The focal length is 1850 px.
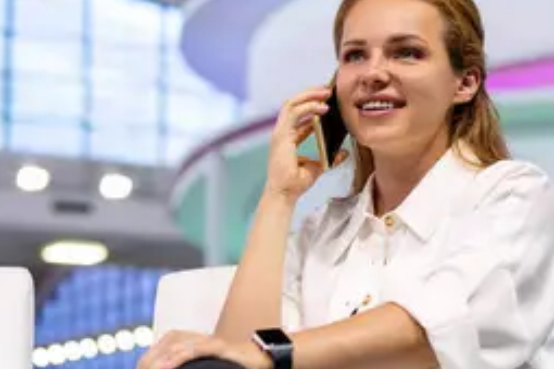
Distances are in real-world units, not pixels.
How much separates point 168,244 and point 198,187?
460 inches

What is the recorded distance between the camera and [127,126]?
24.4 metres

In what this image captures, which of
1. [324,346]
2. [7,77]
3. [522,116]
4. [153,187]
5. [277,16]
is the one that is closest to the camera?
[324,346]

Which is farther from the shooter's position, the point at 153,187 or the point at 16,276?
the point at 153,187

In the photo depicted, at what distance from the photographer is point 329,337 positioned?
97.2 inches

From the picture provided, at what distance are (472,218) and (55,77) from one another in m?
21.9

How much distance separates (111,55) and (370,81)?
22480mm

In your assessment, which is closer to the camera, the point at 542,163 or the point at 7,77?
the point at 542,163

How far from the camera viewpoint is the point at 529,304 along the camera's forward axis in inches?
102

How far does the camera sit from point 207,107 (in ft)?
83.6

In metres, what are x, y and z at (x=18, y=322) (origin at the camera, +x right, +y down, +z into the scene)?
(-0.39, 0.21, 2.78)

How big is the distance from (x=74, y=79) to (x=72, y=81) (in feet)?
0.24

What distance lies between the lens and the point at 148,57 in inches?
999

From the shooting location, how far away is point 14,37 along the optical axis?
24.3 metres

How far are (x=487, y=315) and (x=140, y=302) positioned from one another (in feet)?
84.2

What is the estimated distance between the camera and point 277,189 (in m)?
2.92

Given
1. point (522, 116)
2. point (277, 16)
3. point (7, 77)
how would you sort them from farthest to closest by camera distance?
1. point (7, 77)
2. point (277, 16)
3. point (522, 116)

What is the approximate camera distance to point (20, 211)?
1890 cm

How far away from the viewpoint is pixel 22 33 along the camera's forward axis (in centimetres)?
2434

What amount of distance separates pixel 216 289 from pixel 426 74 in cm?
53

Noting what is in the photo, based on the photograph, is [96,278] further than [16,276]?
Yes

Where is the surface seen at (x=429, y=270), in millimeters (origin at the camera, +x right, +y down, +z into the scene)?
(221, 125, 2695)

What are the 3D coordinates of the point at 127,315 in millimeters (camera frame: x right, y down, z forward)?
(-2279, 1998, 28122)
